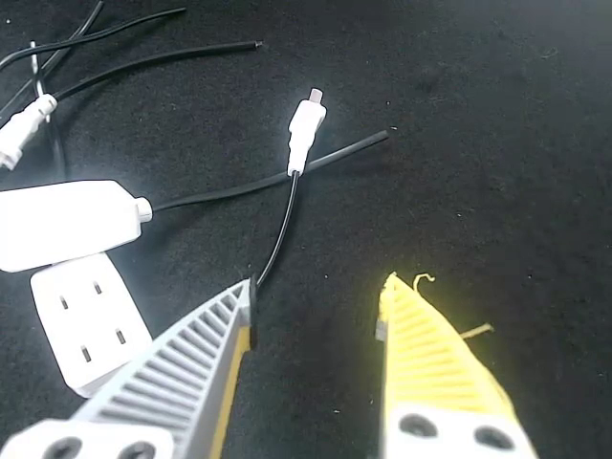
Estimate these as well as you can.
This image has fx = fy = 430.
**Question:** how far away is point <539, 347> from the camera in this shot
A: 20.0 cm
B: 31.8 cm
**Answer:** A: 20.0 cm

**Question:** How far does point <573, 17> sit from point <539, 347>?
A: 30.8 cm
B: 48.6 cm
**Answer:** A: 30.8 cm

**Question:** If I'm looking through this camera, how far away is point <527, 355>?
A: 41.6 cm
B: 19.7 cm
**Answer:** B: 19.7 cm

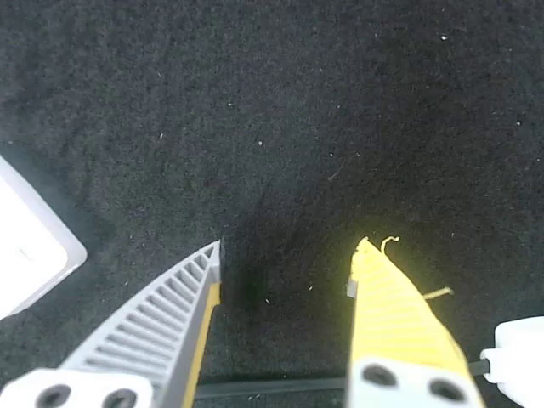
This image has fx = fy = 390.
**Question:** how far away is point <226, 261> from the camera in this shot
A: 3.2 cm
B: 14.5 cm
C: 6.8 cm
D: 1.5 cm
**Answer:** B: 14.5 cm

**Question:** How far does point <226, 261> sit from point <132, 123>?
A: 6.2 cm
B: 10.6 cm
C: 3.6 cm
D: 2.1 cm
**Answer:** A: 6.2 cm

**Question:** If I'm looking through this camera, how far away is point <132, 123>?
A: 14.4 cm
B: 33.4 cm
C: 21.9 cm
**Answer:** A: 14.4 cm

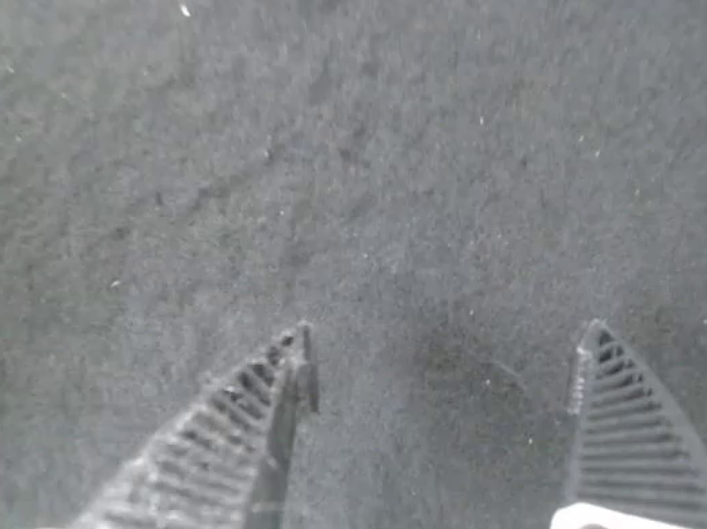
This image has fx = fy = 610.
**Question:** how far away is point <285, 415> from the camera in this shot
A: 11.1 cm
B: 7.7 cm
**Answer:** A: 11.1 cm

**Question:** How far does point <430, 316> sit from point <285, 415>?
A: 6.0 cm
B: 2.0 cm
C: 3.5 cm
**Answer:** A: 6.0 cm

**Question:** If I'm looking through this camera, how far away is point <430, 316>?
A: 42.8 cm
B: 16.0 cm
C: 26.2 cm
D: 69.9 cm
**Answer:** B: 16.0 cm

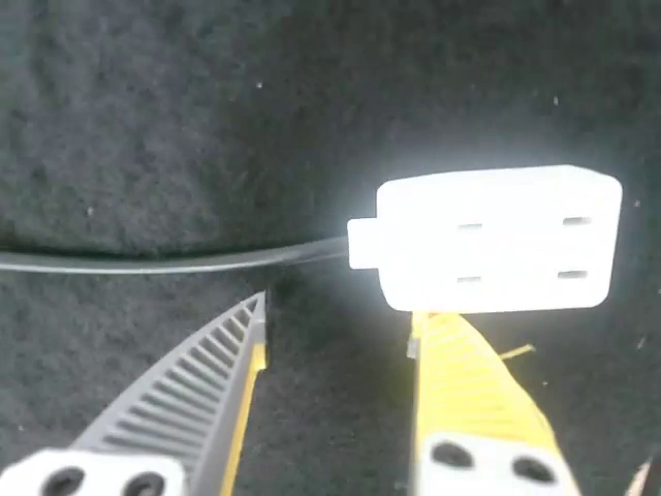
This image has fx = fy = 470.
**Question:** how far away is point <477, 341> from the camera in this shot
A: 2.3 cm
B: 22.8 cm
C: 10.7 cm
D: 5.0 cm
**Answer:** C: 10.7 cm

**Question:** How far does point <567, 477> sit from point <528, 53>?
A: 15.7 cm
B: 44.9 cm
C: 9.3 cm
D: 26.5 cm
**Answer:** C: 9.3 cm

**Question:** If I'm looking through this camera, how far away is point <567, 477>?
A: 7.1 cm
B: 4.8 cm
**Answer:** A: 7.1 cm

